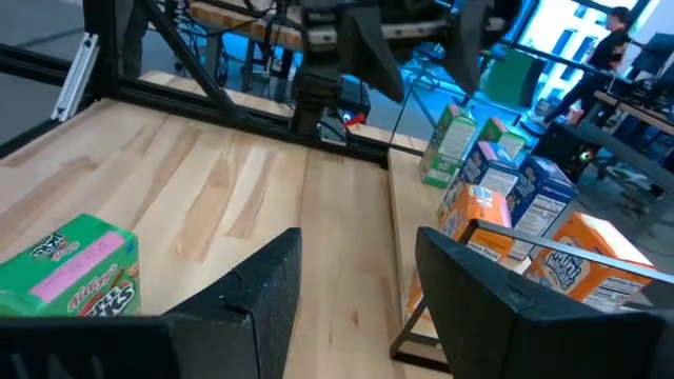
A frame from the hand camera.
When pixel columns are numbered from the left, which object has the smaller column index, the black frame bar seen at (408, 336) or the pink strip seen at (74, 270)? the pink strip
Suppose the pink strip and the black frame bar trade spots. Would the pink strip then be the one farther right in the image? yes
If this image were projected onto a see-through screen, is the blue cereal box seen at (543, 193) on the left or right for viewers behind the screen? left
